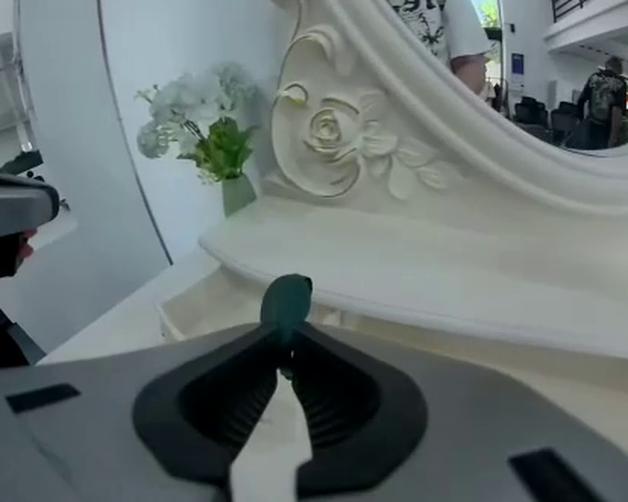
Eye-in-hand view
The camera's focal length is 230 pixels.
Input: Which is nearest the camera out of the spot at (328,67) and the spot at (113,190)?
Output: the spot at (328,67)
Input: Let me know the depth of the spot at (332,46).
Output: 16.4 cm
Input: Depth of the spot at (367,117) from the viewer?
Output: 20.1 cm
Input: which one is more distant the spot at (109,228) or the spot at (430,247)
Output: the spot at (109,228)
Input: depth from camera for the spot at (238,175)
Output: 29.4 cm
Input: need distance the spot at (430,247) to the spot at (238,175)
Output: 25.2 cm
